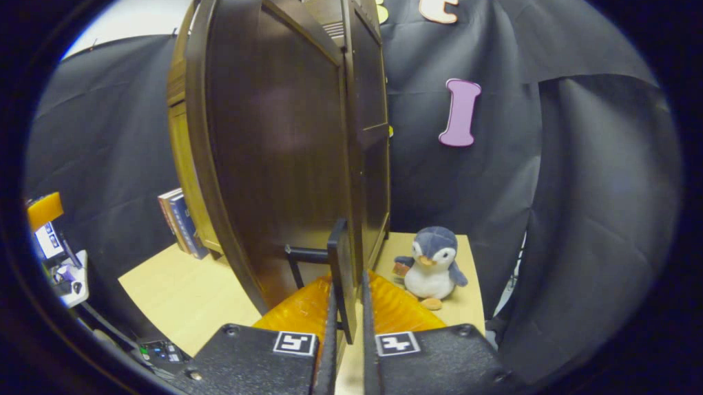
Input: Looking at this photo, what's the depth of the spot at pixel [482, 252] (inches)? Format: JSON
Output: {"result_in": 34.6}
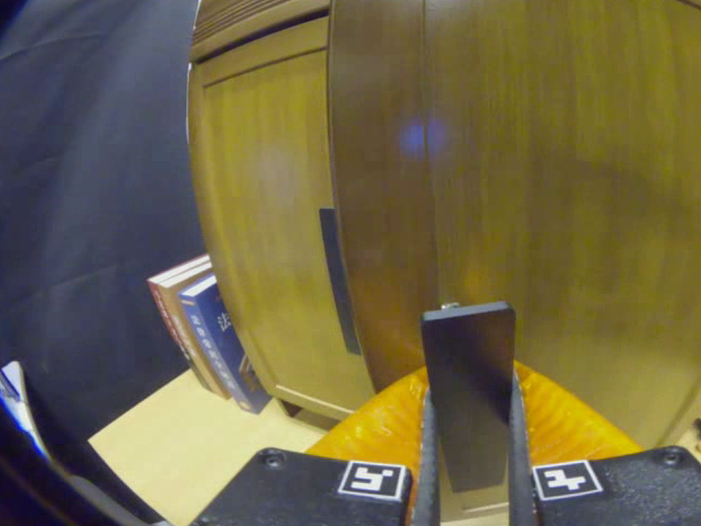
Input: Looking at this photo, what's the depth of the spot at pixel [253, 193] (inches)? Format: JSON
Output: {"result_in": 13.4}
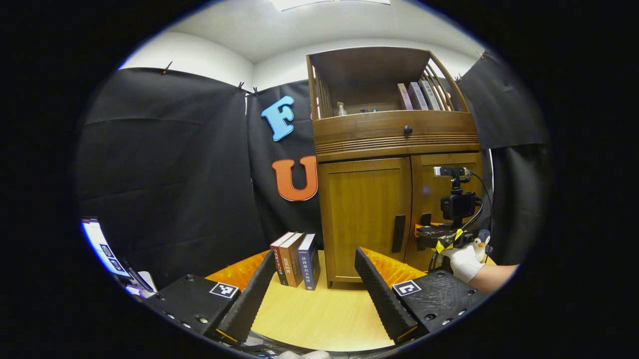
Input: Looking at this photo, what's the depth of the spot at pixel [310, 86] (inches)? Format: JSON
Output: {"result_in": 18.6}
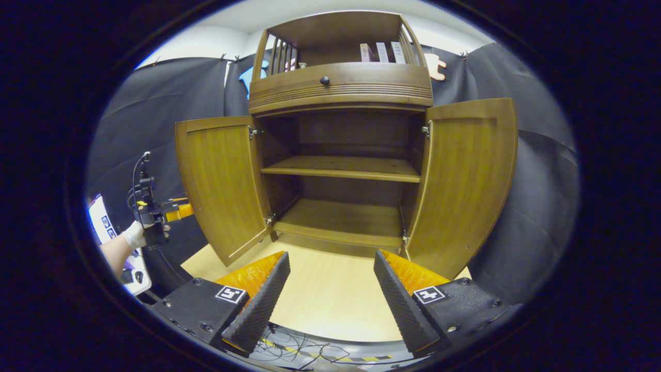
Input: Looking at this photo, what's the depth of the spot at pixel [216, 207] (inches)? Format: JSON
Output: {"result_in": 14.8}
